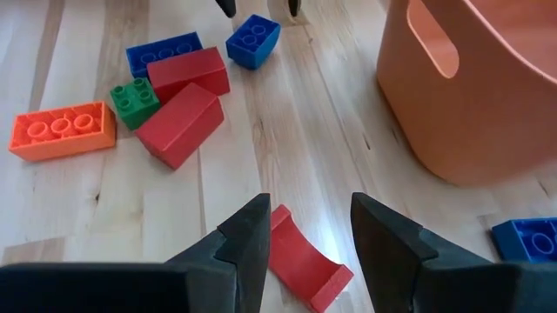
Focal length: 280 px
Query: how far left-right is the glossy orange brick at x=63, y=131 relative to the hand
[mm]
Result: For the glossy orange brick at x=63, y=131: 172 mm left.
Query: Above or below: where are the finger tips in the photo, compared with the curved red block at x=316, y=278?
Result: In the photo, the finger tips are above the curved red block at x=316, y=278.
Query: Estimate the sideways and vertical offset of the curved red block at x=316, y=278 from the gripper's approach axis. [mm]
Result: To center the curved red block at x=316, y=278 on the tool axis, the gripper moves 11 mm right and 74 mm down.
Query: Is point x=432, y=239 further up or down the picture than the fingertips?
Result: In the picture, point x=432, y=239 appears further down.
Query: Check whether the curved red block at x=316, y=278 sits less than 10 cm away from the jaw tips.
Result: yes
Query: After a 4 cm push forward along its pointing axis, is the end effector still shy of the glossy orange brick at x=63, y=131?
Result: yes
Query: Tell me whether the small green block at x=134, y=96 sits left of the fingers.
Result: yes
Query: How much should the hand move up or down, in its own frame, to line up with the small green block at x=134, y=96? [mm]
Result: The up/down offset of the small green block at x=134, y=96 from the tool axis, in the gripper frame, is 23 mm up.
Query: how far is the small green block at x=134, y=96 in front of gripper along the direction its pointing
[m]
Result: Around 0.135 m forward.
